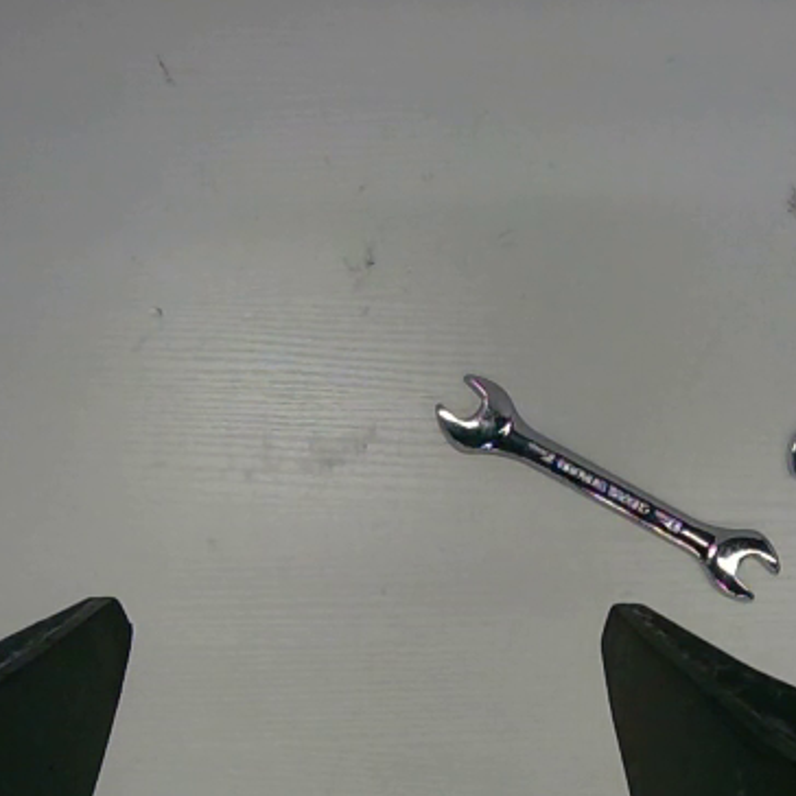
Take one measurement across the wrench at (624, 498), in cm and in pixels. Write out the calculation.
Physical size ≈ 12.7 cm
Opposite edges: (474, 413), (738, 564)
Size in pixels = √((738 - 474)² + (564 - 413)²) = 304 px
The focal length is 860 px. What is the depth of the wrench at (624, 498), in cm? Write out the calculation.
Depth = focal length · physical size / size in pixels = 860 · 12.7 / 304 = 35.9 cm
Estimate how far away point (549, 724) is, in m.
0.354
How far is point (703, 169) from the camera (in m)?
0.374
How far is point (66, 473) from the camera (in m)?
0.371
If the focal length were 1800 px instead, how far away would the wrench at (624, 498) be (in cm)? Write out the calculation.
Depth = focal length · physical size / size in pixels = 1800 · 12.7 / 304 = 75.2 cm
